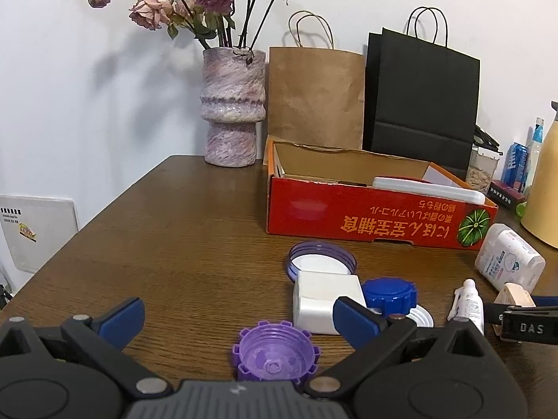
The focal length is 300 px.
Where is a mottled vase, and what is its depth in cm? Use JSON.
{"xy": [233, 95], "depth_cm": 50.3}
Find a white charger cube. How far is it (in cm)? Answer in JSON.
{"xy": [316, 290], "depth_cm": 20.8}
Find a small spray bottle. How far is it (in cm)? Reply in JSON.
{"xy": [469, 304], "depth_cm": 18.9}
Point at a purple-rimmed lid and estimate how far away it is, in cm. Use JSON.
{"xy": [314, 256], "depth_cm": 29.7}
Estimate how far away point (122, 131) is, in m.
0.689
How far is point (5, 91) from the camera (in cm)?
64.9
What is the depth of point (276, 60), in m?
0.545
